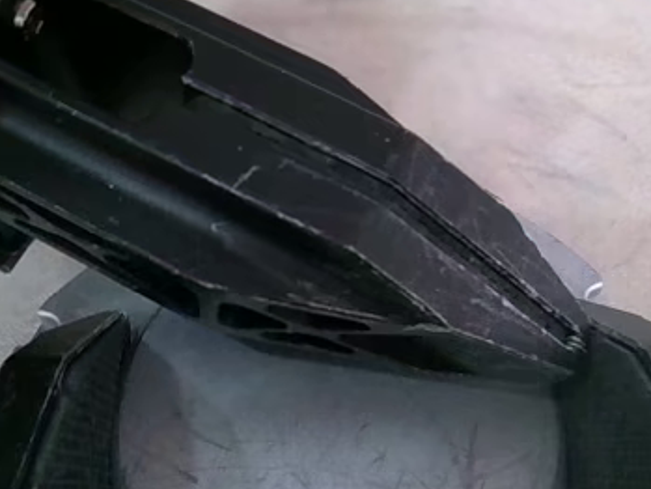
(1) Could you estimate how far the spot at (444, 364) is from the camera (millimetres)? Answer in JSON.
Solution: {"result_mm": 92}
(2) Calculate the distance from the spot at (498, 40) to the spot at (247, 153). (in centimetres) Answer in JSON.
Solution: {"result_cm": 13.0}
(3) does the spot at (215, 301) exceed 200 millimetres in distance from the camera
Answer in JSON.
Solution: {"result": false}
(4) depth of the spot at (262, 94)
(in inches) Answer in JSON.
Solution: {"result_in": 3.2}
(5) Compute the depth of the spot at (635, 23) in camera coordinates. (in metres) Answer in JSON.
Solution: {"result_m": 0.192}
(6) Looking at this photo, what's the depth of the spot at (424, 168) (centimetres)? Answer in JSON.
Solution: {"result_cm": 8.2}
